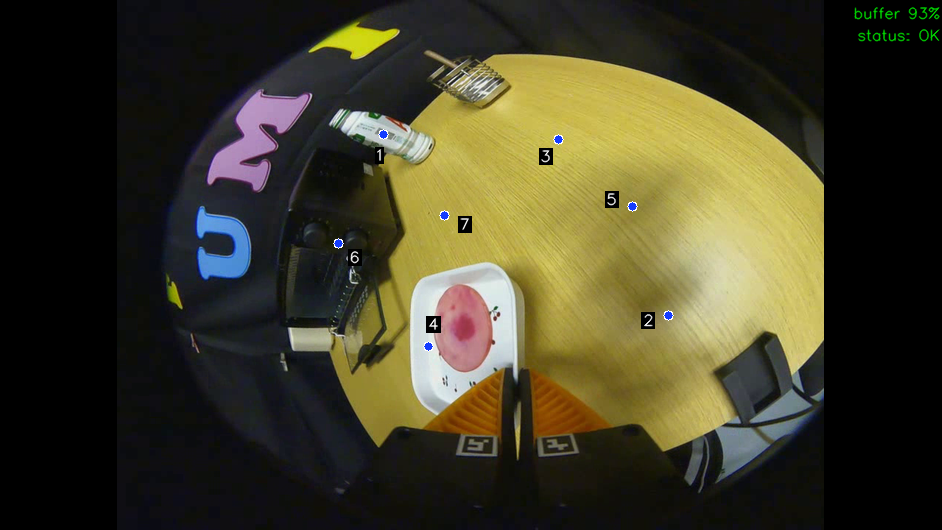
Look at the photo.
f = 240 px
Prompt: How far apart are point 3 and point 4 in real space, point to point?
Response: 28.0 centimetres or so.

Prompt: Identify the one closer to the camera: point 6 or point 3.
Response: Point 3 is nearer.

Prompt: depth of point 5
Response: That's 15.7 centimetres.

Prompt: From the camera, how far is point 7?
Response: It's about 31.6 centimetres away.

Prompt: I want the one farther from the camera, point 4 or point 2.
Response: It's point 4.

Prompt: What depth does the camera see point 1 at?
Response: 31.5 centimetres or so.

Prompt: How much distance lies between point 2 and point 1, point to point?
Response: roughly 44.4 centimetres

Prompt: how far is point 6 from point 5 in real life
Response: That's roughly 37.2 centimetres.

